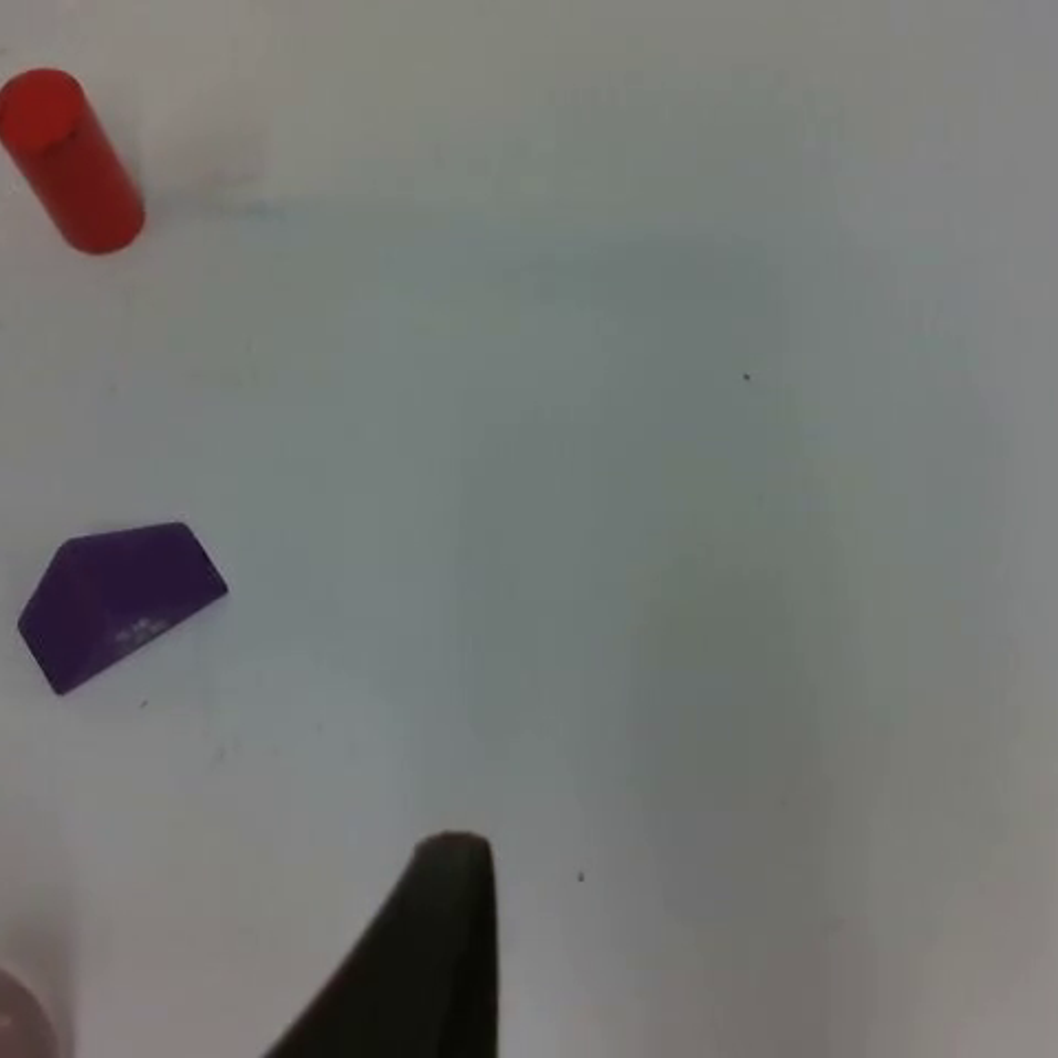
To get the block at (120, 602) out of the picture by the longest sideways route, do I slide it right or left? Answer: Right.
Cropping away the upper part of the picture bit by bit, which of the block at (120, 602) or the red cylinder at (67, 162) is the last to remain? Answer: The block.
